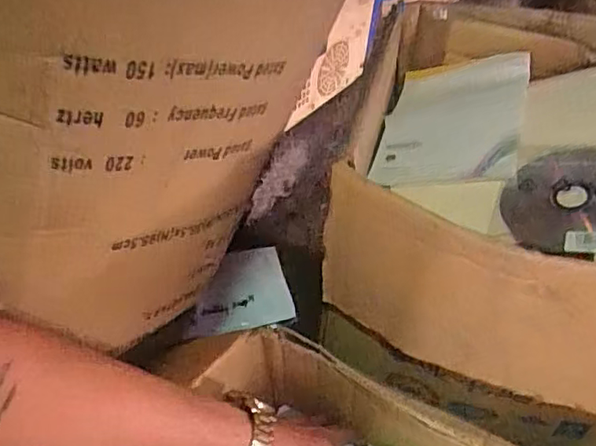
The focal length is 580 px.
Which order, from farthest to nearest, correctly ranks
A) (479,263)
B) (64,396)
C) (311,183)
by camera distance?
(311,183) > (479,263) > (64,396)

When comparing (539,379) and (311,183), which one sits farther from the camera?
(311,183)

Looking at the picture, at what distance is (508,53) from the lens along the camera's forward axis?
63.4 centimetres

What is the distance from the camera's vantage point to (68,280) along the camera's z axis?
480 mm

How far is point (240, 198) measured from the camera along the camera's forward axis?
561 mm

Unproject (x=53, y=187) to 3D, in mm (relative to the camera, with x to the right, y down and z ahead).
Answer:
(-170, -25, 406)

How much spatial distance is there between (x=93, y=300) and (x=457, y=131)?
0.383 meters

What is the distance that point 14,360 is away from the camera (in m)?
0.359

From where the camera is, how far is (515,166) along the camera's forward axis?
53.9cm

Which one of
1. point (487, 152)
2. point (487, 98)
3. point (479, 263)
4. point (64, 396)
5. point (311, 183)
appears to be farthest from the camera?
point (311, 183)

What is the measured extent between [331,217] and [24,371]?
25.8 centimetres

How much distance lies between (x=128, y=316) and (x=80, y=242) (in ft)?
0.420

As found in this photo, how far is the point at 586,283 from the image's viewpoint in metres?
0.397

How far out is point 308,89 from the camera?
0.965m

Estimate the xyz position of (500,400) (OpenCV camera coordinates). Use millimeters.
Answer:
(194, 170, 560)

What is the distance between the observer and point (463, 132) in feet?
1.910

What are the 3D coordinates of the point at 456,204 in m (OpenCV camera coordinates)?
(0.145, -0.017, 0.536)

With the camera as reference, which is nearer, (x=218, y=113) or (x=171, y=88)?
(x=171, y=88)

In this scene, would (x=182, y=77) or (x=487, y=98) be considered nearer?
(x=182, y=77)

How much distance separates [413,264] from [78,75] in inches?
11.00

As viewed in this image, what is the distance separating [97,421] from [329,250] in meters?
0.237

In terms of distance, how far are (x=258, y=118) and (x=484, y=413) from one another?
1.214ft

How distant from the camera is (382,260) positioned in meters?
0.488
